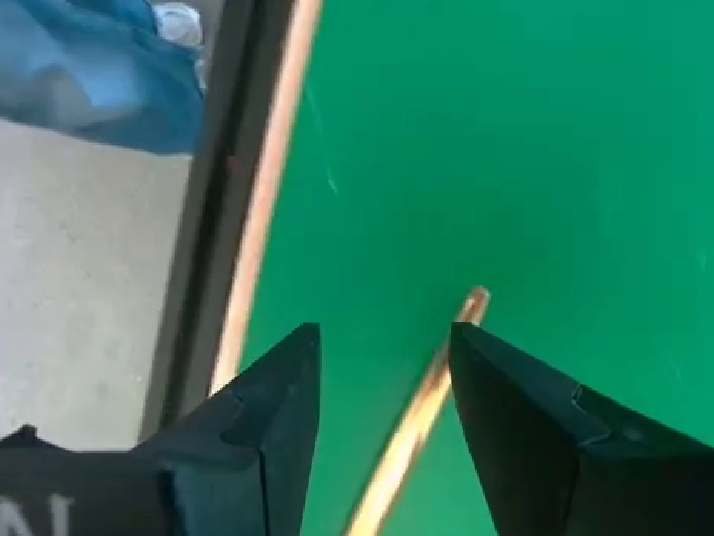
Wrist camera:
Estimate the distance from the camera to the spot at pixel column 63, row 196. Answer in inches.

Its depth is about 40.7 inches.

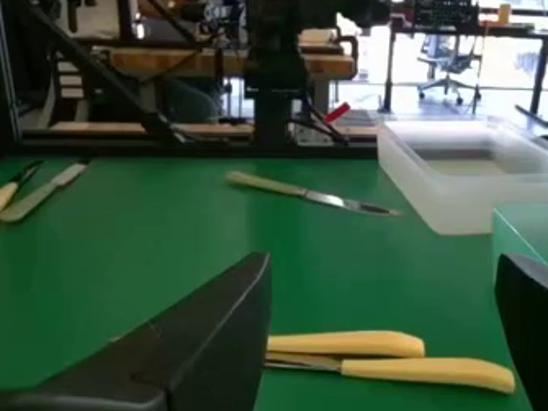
Estimate the distance from the camera to the spot at pixel column 524, row 112. Answer in inches.

Its depth is about 151.1 inches.

